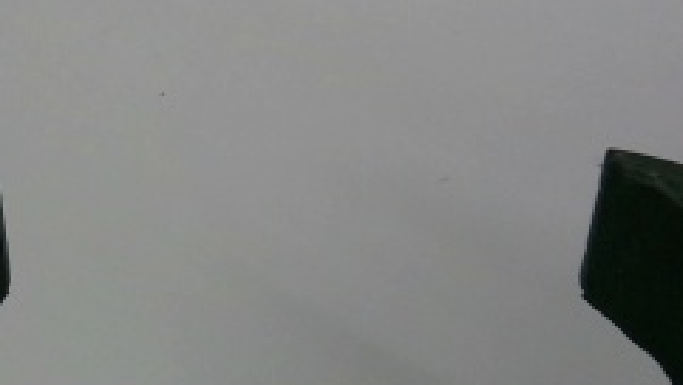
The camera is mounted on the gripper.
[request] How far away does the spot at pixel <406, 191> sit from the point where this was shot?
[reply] 26.1 cm
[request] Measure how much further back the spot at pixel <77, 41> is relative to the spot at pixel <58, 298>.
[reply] 11.0 cm
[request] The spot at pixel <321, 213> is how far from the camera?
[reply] 25.2 cm
